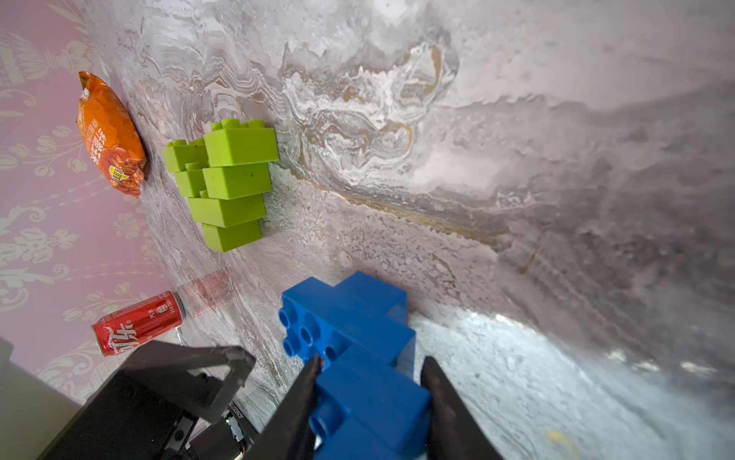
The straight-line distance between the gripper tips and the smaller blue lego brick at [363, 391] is 20 mm.
